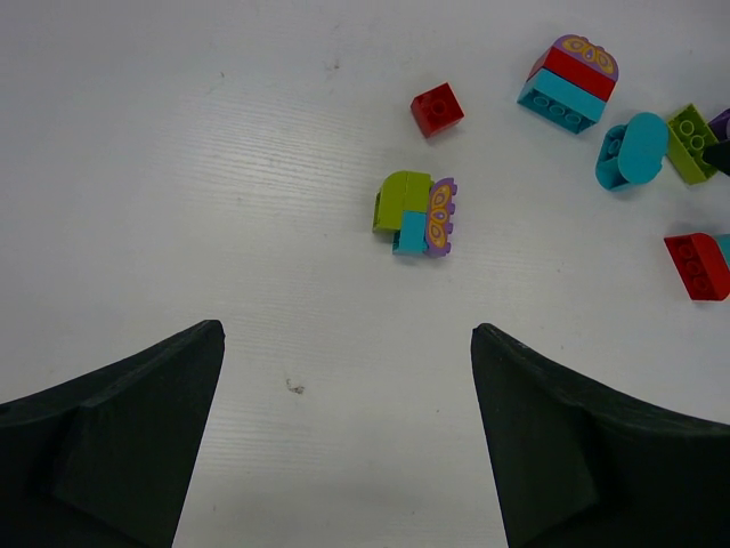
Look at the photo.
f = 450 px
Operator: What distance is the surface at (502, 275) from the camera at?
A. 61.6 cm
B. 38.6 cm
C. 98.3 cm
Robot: B. 38.6 cm
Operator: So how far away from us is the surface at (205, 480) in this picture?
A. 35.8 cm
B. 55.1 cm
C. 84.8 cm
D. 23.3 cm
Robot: A. 35.8 cm
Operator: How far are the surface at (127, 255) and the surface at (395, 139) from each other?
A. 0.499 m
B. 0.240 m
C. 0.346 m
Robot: B. 0.240 m
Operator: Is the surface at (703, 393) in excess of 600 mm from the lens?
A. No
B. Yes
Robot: A. No
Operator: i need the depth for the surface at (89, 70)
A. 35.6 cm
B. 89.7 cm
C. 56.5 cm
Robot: A. 35.6 cm
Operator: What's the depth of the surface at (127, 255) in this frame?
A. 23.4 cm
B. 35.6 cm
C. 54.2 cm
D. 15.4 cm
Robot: B. 35.6 cm
